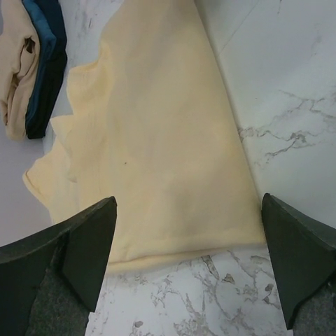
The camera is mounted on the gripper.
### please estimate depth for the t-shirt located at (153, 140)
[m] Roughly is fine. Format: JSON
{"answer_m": 0.22}

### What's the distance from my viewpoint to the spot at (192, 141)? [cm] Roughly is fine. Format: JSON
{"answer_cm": 19}

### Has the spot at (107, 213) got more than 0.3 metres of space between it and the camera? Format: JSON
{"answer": false}

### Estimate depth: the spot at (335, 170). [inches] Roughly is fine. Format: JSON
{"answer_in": 5}

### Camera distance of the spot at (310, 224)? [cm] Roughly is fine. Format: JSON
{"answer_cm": 10}

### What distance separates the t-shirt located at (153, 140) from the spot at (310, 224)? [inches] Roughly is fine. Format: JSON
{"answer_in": 6}

